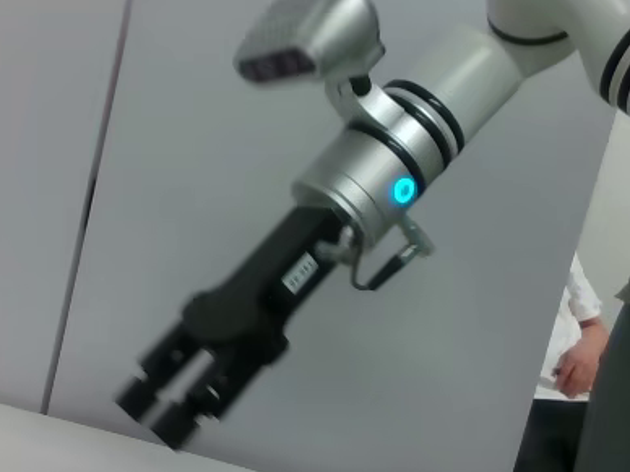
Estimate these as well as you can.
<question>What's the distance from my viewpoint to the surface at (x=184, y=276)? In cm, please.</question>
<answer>79.6 cm</answer>
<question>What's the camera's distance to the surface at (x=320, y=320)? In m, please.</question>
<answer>0.797 m</answer>
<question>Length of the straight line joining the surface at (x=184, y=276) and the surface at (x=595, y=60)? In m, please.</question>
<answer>0.377 m</answer>
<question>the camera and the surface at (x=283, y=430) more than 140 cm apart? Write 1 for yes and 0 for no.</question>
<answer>0</answer>
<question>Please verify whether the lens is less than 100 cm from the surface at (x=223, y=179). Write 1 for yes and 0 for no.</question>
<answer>1</answer>
